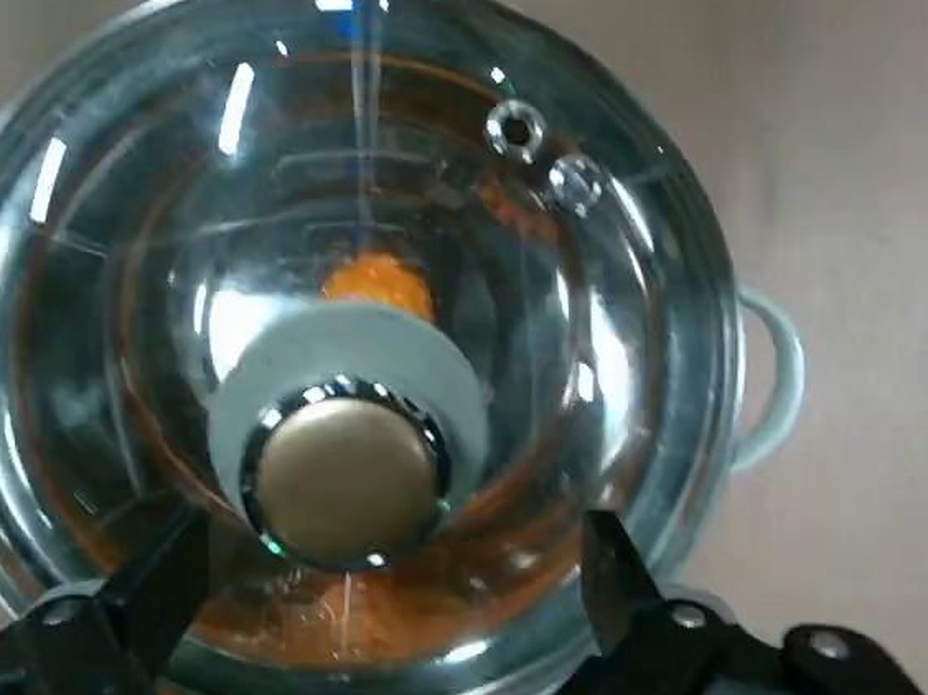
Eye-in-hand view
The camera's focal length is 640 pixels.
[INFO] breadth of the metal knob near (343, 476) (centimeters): 4
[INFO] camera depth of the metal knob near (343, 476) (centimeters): 12
